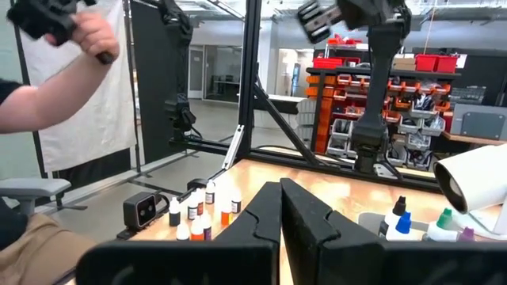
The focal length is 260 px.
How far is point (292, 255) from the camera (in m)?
0.085
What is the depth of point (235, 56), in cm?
460.7
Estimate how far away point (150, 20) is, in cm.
253.1
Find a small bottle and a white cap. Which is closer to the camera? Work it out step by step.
Small bottle: pixel (175, 212), depth ≈ 43.0 cm
White cap: pixel (182, 229), depth ≈ 36.8 cm
Compare the depths: 36.8 < 43.0
Closer to the camera: white cap
